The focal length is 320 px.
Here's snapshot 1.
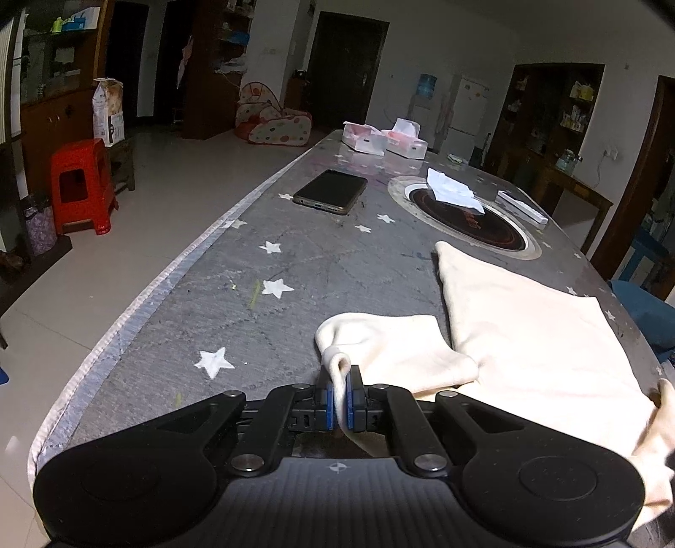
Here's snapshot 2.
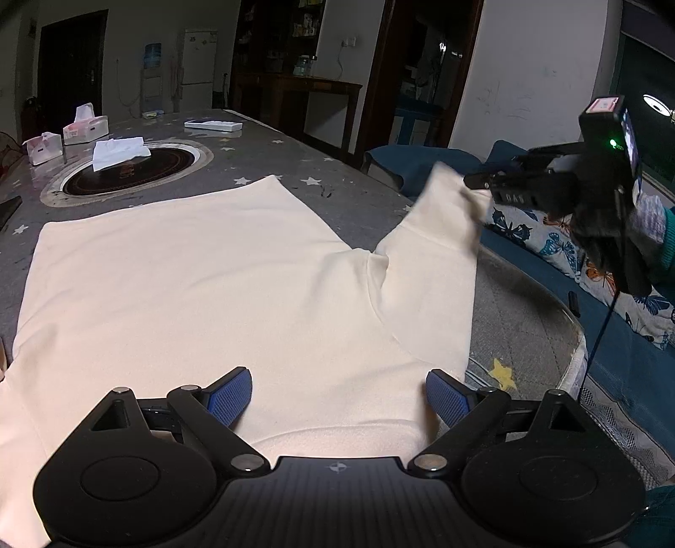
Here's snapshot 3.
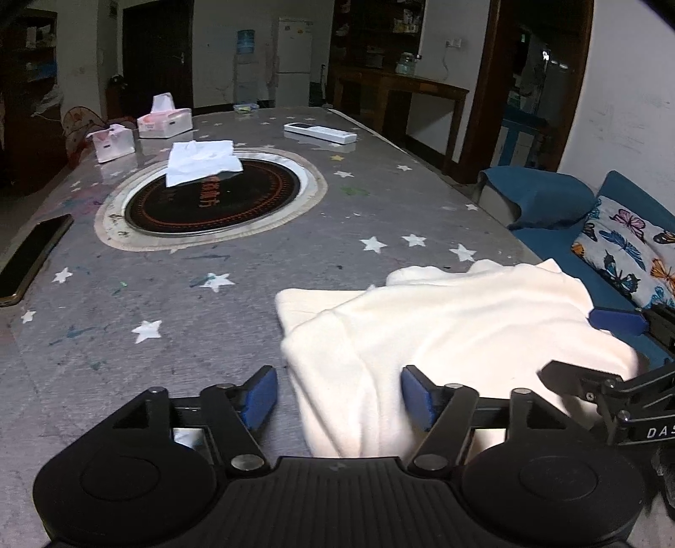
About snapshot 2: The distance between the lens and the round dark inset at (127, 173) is 14.7 inches.
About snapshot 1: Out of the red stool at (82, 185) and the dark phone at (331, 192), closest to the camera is the dark phone.
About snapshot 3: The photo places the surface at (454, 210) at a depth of 14.4 inches.
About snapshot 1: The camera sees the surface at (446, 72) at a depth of 140.7 inches.
